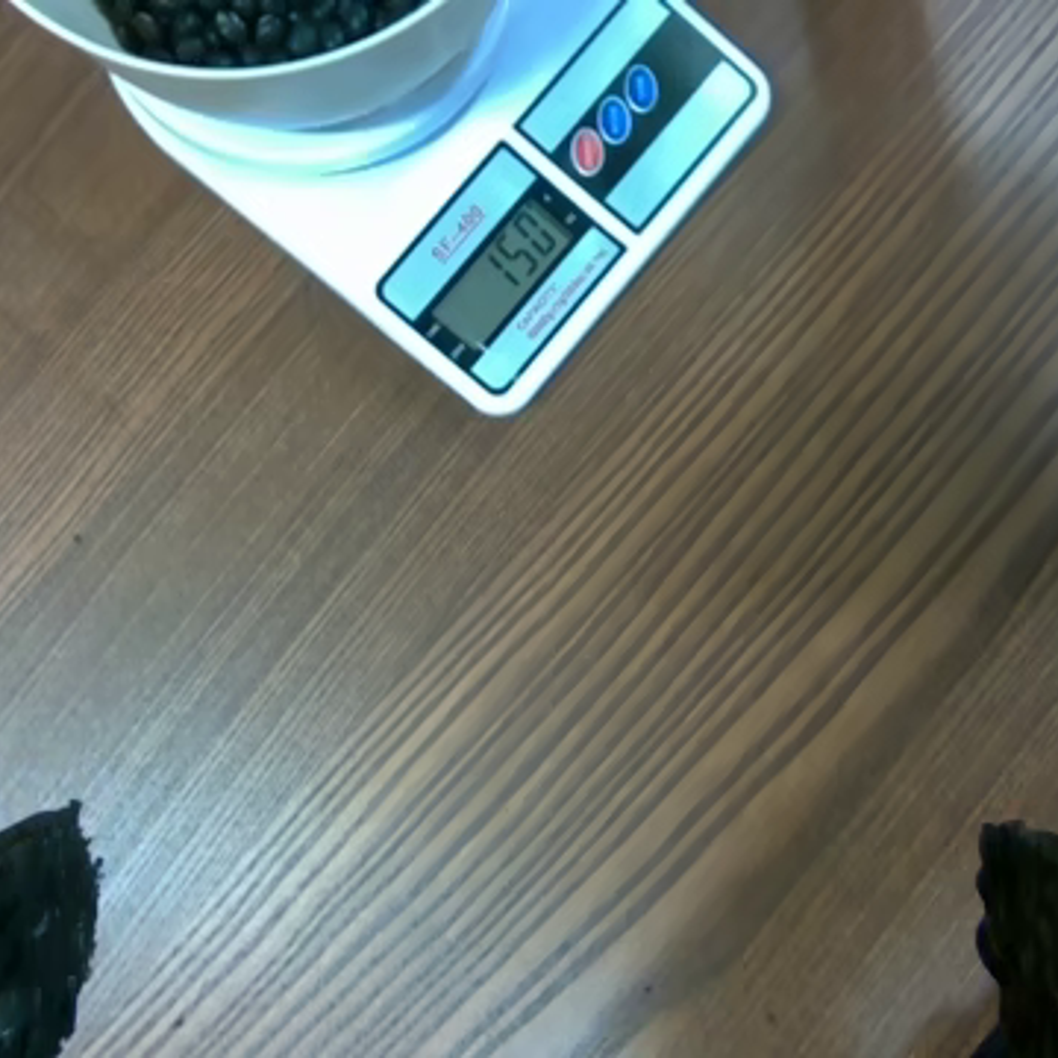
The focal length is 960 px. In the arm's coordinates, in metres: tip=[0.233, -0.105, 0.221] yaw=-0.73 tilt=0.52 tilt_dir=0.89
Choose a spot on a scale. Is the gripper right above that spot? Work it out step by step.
Scale: pixel (480, 207)
Spot straight below the gripper: (574, 673)
Gap right in the picture ~ -0.032 m
Gap up in the picture ~ 0.155 m
Picture right, in the arm's axes = (cos(yaw), sin(yaw)) = (cos(-0.73), sin(-0.73)) = (0.745, -0.667)
Picture up, in the arm's axes = (-sin(yaw), cos(yaw)) = (0.667, 0.745)
Move = gap right * picture right + gap up * picture up = -0.032 * (0.745, -0.667) + 0.155 * (0.667, 0.745) = (0.080, 0.137) m
New position = tip + move = (0.233, -0.105) + (0.080, 0.137) = (0.313, 0.032) m
Distance to move = sqrt(0.080**2 + 0.137**2) = 0.159 m
Lined up (within 0.02 m)? 0.159 >= 0.02, so no
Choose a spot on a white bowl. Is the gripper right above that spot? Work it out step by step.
White bowl: pixel (310, 92)
Spot straight below the gripper: (574, 673)
Gap right in the picture ~ -0.072 m
Gap up in the picture ~ 0.161 m
Picture right, in the arm's axes = (cos(yaw), sin(yaw)) = (cos(-0.73), sin(-0.73)) = (0.745, -0.667)
Picture up, in the arm's axes = (-sin(yaw), cos(yaw)) = (0.667, 0.745)
Move = gap right * picture right + gap up * picture up = -0.072 * (0.745, -0.667) + 0.161 * (0.667, 0.745) = (0.054, 0.168) m
New position = tip + move = (0.233, -0.105) + (0.054, 0.168) = (0.287, 0.063) m
Distance to move = sqrt(0.054**2 + 0.168**2) = 0.176 m
Lined up (within 0.02 m)? 0.176 >= 0.02, so no
